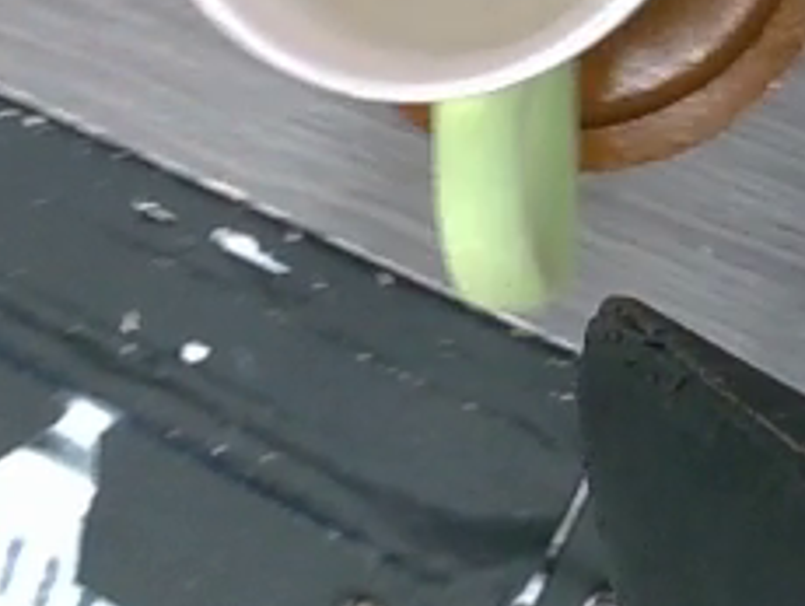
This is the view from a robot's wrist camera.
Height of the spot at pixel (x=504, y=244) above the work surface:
9.7 cm
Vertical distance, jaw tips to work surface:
15.7 cm
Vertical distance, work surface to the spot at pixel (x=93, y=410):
0.0 cm
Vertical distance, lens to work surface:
29.4 cm
